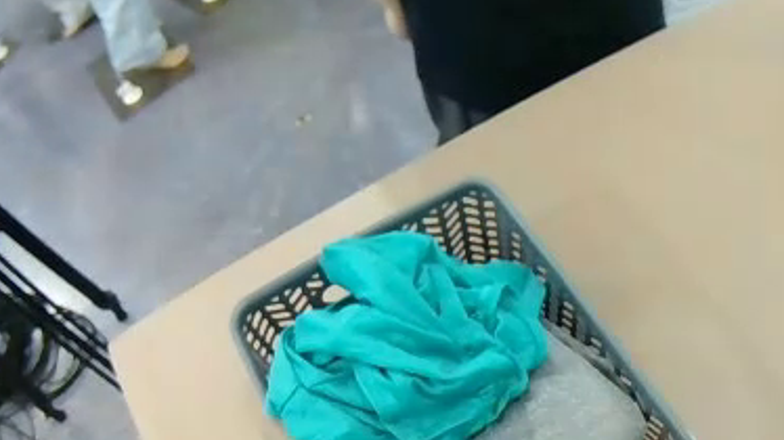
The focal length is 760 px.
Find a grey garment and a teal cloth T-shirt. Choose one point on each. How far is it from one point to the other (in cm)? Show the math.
Grey garment: pixel (564, 438), depth: about 43.5 cm
Teal cloth T-shirt: pixel (393, 376), depth: about 39.5 cm
Gap across the image: about 10.2 cm
Depth gap = 43.5 - 39.5 = 4.0 cm
Straight-line distance = sqrt(gap across the image^2 + depth gap^2) = sqrt(10.2^2 + 4.0^2) = 11.0 cm
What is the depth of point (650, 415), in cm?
48.5
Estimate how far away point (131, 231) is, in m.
1.808
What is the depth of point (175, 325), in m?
0.665
